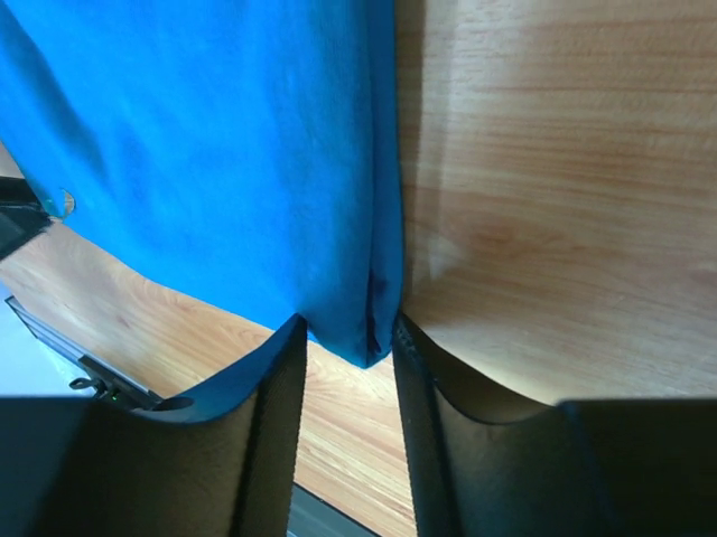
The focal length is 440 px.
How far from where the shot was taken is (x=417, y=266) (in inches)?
5.13

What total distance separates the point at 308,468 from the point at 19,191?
0.245 metres

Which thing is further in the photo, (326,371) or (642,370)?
(326,371)

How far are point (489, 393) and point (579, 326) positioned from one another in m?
0.044

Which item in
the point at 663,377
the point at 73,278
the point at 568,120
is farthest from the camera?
the point at 73,278

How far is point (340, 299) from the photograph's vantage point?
13.0cm

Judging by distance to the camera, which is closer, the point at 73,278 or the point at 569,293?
the point at 569,293

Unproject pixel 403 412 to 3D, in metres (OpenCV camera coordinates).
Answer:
(0.014, 0.042, 0.125)

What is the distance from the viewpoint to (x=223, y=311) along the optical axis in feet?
0.749

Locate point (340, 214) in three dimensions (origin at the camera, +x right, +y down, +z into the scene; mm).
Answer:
(-4, -14, 113)

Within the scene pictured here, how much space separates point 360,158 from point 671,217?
65 mm

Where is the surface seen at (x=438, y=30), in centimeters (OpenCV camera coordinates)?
(1.7, -4.8, 8.8)

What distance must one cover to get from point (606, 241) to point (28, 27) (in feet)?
0.667

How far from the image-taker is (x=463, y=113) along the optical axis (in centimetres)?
9.5

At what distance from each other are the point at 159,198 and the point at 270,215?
0.061 meters

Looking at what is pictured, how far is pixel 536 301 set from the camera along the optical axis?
11.3 cm

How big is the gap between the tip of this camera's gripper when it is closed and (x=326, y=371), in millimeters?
61

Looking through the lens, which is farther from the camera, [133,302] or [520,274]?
[133,302]

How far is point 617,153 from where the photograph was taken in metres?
0.083

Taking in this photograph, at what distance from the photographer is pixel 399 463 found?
213mm

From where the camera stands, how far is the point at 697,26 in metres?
0.067

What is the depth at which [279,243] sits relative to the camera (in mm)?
135

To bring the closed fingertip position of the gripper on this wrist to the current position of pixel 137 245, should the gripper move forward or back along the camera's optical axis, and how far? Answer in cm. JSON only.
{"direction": "forward", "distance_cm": 4.5}

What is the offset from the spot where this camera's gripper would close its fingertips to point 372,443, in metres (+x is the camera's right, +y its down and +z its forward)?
(0.011, 0.069, 0.069)

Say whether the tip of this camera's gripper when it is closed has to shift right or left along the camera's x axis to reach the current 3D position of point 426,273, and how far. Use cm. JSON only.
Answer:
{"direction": "right", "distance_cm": 2.3}

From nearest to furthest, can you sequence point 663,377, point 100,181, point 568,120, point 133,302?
point 568,120
point 663,377
point 100,181
point 133,302

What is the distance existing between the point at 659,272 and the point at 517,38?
57mm
